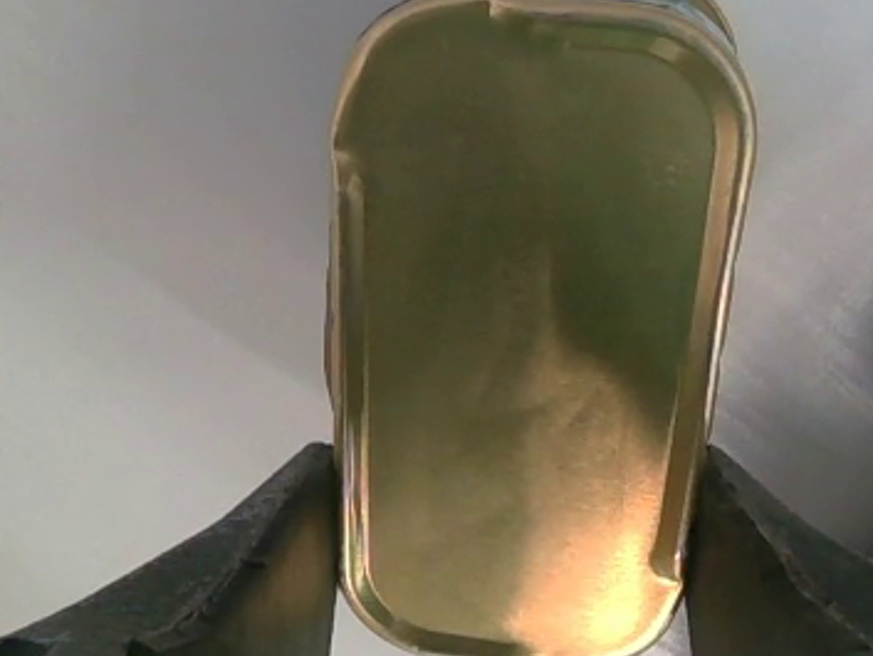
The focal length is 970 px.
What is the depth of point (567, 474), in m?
0.129
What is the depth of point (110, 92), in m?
0.168
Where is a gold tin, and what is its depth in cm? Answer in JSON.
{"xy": [545, 125], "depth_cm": 11.3}
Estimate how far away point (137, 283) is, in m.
0.182
